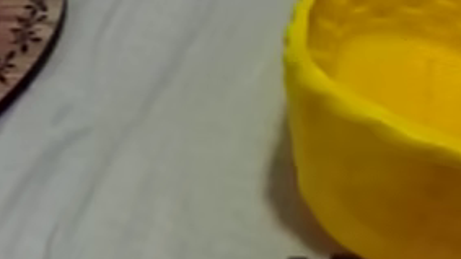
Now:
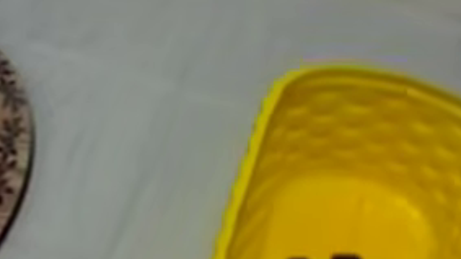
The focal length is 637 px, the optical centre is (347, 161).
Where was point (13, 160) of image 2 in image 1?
[43, 15]
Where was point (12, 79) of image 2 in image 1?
out of view
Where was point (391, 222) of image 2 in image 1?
out of view
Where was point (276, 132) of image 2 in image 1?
out of view
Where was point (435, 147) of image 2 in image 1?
out of view
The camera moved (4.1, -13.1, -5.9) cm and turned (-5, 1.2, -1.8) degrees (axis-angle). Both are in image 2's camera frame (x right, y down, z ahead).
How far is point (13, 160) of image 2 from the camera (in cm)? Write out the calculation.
In image 1: (43, 15)
Lens distortion: too large to triangulate
Depth ≈ 41.0 cm
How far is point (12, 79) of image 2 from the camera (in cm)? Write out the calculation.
In image 1: out of view, so can't triangulate
Depth ≈ 44.7 cm
